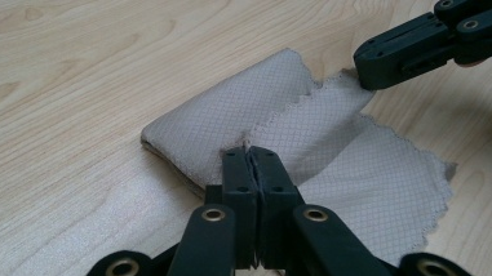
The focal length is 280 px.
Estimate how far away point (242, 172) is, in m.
0.090
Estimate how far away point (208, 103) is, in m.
0.145
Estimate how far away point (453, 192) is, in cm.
16.6
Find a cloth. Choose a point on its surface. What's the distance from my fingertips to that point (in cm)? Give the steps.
Where the fingertips would meet: at (243, 173), depth ≈ 11.4 cm
Cloth: at (360, 173), depth ≈ 16.0 cm
Ahead = object depth − fingertip depth = 16.0 − 11.4 = 4.6 cm
Right of the fingertips ≈ 7.1 cm
Down from the fingertips ≈ 0.3 cm
Distance = √(ahead² + right² + down²) = √(4.6² + 7.1² + 0.3²) = 8.5 cm
